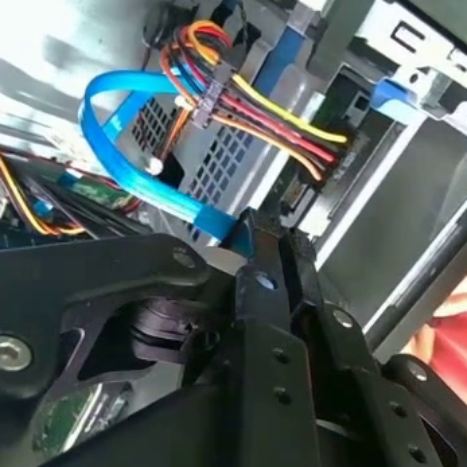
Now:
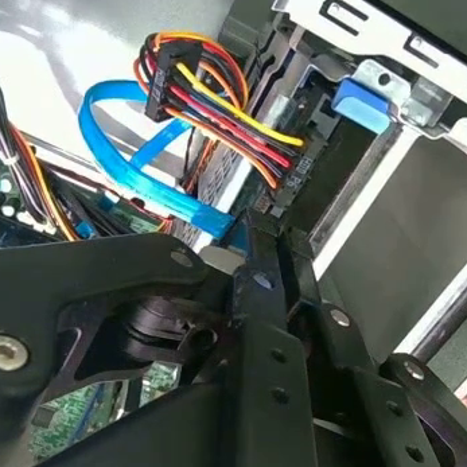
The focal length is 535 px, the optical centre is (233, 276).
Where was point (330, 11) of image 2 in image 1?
[398, 34]
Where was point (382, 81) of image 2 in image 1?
[412, 80]
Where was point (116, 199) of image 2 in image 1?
[79, 175]
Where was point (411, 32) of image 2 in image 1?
[453, 46]
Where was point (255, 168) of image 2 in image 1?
[290, 160]
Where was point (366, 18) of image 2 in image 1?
[424, 37]
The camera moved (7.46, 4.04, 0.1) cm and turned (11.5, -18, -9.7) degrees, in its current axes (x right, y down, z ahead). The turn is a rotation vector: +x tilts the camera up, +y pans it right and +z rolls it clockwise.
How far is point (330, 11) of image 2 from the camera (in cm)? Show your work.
Match in image 1: (398, 34)
Lens distortion: small
Without the rotation = (398, 34) rotated by (-11.5, 18, 9.7) degrees = (625, 173)
Disparity in x = 625 - 330 = 295 px
Pixels from centre = 625 - 233 = 392 px
Depth = (focal length · move right - pixels from centre · move ahead) / disparity = (535 · 7.46 - 392 · 0.1) / 295 = (3991.1 - 39.2) / 295 = 3951.9 / 295 = 13.4 cm
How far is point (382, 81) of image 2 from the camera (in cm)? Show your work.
Match in image 1: (412, 80)
Lens distortion: small
Without the rotation = (412, 80) rotated by (-11.5, 18, 9.7) degrees = (640, 223)
Disparity in x = 640 - 382 = 258 px
Pixels from centre = 640 - 233 = 407 px
Depth = (focal length · move right - pixels from centre · move ahead) / disparity = (535 · 7.46 - 407 · 0.1) / 258 = (3991.1 - 40.7) / 258 = 3950.4 / 258 = 15.3 cm
